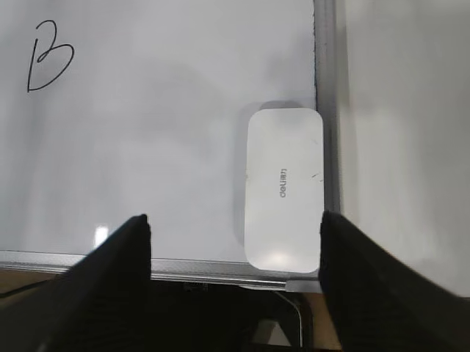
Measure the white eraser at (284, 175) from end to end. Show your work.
Physical size ≈ 13.2 cm
Endpoints: (284, 108), (284, 270)
Size in the image = 270 − 108 = 162 px
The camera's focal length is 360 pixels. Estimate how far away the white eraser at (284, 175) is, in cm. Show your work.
Depth = focal length × physical size ÷ size in the image = 360 × 13.2 ÷ 162 = 29.3 cm
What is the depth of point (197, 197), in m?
0.335
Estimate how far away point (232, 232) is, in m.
0.321
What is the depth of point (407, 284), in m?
0.078
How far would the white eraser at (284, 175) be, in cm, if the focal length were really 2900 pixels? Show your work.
Depth = focal length × physical size ÷ size in the image = 2900 × 13.2 ÷ 162 = 236.3 cm
